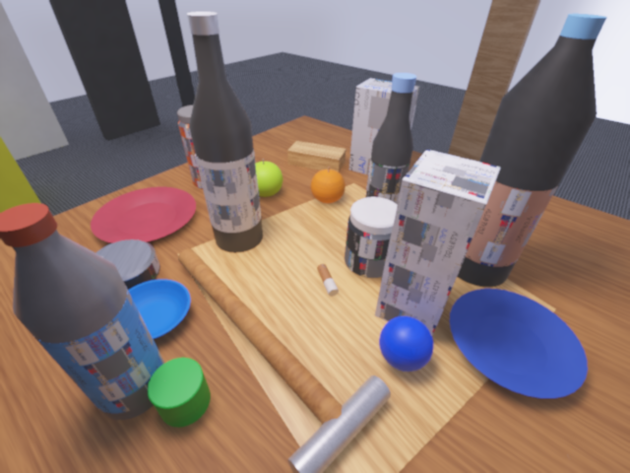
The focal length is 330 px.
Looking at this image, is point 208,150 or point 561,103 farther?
point 208,150

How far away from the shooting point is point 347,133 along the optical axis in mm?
874

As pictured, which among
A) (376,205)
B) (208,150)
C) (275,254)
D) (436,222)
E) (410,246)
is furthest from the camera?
(275,254)

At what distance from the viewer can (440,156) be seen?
334mm

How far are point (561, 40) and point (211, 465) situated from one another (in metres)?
0.501

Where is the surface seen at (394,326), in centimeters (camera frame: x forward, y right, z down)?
(35.0, 8.3, 9.4)

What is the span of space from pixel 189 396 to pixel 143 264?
0.209 m

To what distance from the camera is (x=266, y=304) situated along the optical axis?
1.429 ft

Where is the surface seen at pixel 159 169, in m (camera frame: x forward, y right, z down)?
(2.609, -1.208, -0.518)

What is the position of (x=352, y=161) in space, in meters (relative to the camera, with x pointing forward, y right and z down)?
(0.705, 0.080, -0.158)

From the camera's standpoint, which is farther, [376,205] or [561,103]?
[376,205]

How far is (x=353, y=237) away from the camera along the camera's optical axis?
1.441 ft

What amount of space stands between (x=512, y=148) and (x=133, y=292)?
474 millimetres

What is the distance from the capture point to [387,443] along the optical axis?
0.311 m

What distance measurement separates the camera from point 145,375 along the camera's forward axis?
312mm

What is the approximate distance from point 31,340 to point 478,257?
0.555 meters

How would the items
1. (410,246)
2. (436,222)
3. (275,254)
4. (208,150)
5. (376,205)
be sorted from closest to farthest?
(436,222), (410,246), (208,150), (376,205), (275,254)

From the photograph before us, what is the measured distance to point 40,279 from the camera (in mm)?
222

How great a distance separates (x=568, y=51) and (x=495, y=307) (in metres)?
0.285

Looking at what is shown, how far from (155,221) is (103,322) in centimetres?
34.3

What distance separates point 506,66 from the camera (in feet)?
7.584

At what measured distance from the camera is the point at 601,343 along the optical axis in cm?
40.0

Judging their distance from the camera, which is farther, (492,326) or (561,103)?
(492,326)
